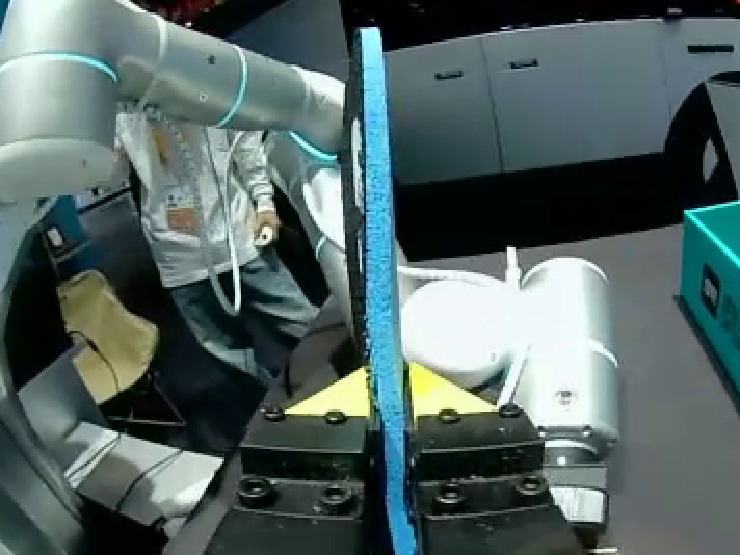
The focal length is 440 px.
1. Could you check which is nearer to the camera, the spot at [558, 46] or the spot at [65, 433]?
the spot at [65, 433]
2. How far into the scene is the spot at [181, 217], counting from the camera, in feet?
4.1 feet
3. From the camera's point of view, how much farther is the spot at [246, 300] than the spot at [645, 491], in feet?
3.5 feet
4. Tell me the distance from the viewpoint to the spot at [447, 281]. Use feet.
1.3 feet
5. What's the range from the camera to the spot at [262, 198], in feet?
4.3 feet
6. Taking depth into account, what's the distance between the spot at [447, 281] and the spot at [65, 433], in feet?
3.7 feet
